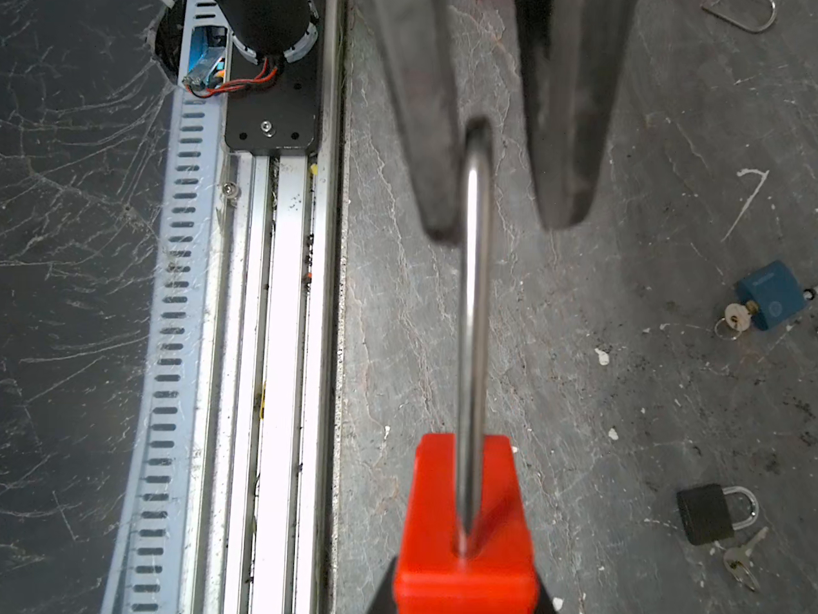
Input: To carry something from the shackle seen at <476, 318> over to the blue padlock seen at <770, 295>, which direction in the camera image does the arm travel, left or right?
[A] right
[B] left
Output: [A] right
Input: If the picture were mirrored top-to-bottom, would the shackle seen at <476, 318> then sit nearer the bottom edge than the red padlock seen at <466, 606>?
[A] no
[B] yes
Output: [B] yes
Input: If the image were mirrored left-to-right, which side would the blue padlock seen at <770, 295> be on relative to the shackle seen at <476, 318>, right or left?
[A] left
[B] right
Output: [A] left
Input: Of the red padlock seen at <466, 606> and the blue padlock seen at <770, 295>, is the red padlock seen at <466, 606> the one that isn't nearer the camera?
[A] no
[B] yes
Output: [A] no
